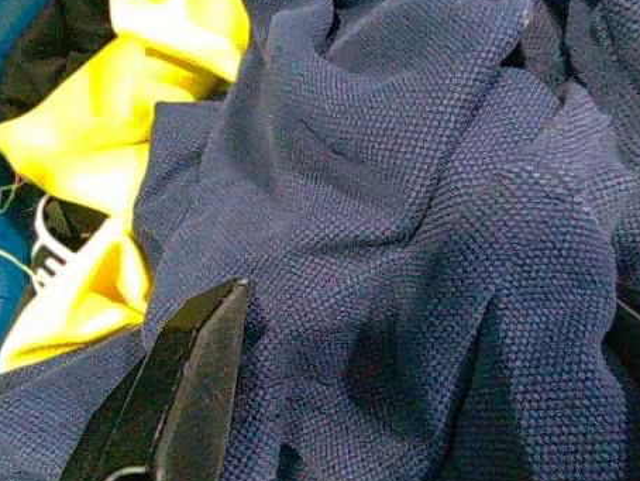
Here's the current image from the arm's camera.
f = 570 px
Operator: Which of these is closer to the viewer: the navy garment @ [416, 202] or pixel [61, 164]?
A. pixel [61, 164]
B. the navy garment @ [416, 202]
Robot: B.
Operator: how about pixel [520, 57], is it farther than 6 inches from the camera
A. Yes
B. No
Robot: B.
Operator: Is the camera more than 1 inch away from pixel [465, 217]?
A. Yes
B. No
Robot: A.
Operator: From this vantage point, how far off is pixel [315, 305]?
A. 4.2 inches
B. 2.7 inches
Robot: A.
Operator: How far back from the lens is pixel [288, 79]?
A. 5.0 inches
B. 2.7 inches
C. 17.3 inches
D. 9.3 inches
Robot: A.
Operator: What's the camera depth reading for pixel [565, 140]?
A. 1.8 inches
B. 3.7 inches
Robot: B.
